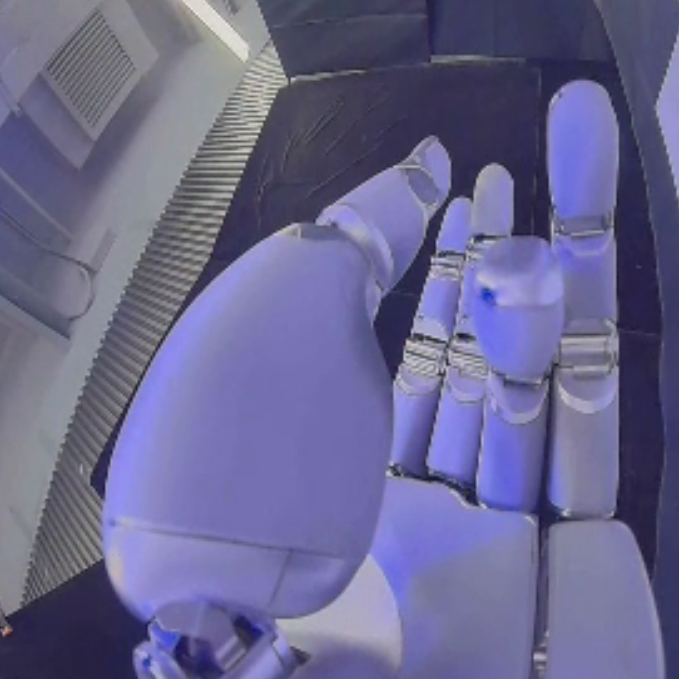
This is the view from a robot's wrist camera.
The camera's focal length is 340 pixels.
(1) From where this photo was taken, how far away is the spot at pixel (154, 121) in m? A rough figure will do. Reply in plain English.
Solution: That's 1.5m.
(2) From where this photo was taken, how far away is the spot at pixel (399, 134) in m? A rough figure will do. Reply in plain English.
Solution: That's 1.0m.
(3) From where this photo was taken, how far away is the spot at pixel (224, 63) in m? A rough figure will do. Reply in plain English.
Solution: That's 1.7m.
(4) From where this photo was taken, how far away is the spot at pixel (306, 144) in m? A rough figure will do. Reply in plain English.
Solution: That's 1.2m.
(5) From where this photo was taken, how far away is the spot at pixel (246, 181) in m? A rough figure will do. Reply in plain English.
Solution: That's 1.2m.
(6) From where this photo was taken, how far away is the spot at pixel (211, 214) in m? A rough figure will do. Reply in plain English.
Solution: That's 1.3m.
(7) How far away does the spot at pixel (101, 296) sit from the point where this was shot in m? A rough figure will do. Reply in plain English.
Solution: Somewhere near 1.4m.
